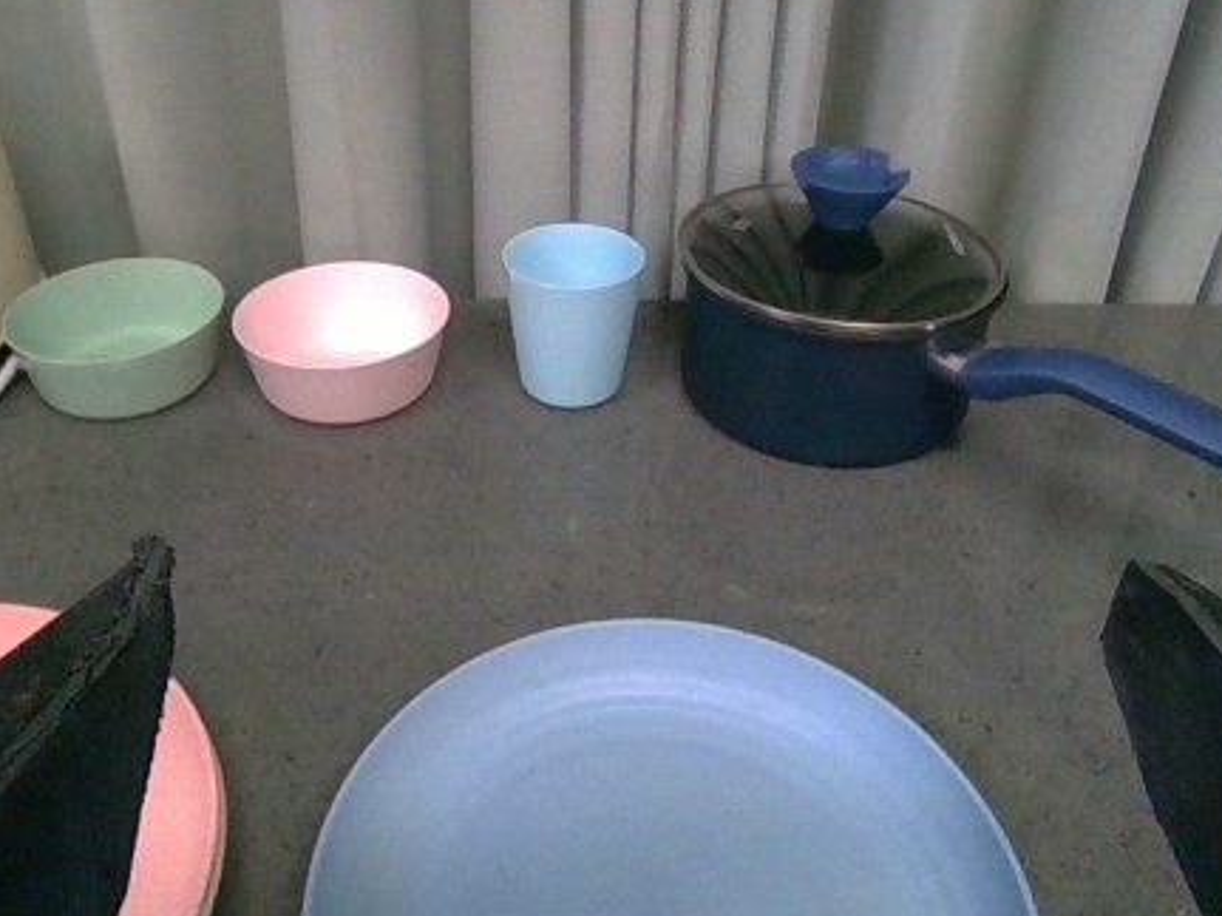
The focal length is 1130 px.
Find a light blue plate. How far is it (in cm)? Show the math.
Position in the image: (625, 809)
Edges: (330, 813), (990, 813)
Span in pixels = 990 - 330 = 660 px
Real span ≈ 21.6 cm
Distance = focal length · real span / span in pixels = 1130 · 21.6 / 660 = 37.0 cm
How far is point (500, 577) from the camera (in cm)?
50.5
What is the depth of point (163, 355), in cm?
59.4
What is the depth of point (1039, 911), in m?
0.37
